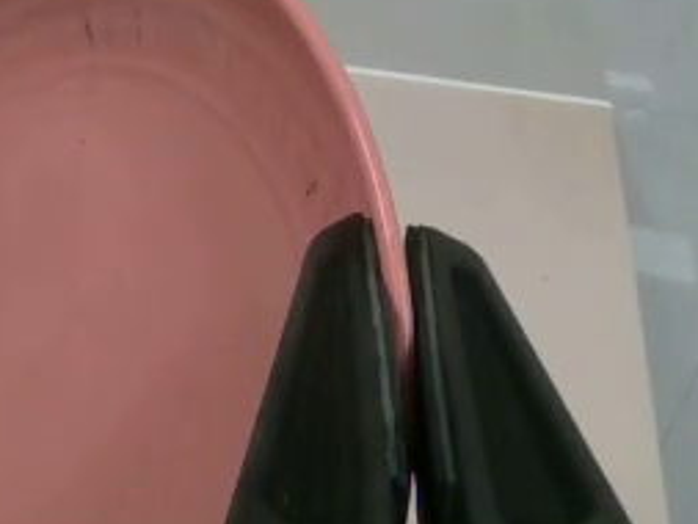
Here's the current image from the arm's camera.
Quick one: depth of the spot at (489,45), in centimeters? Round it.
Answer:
74 centimeters
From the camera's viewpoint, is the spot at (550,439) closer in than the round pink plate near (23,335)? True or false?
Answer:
true
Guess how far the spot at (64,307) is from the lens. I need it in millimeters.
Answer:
160 millimeters
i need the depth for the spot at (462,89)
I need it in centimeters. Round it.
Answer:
77 centimeters
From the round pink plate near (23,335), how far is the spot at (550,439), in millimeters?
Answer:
111 millimeters
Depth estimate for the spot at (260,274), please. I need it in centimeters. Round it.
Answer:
14 centimeters
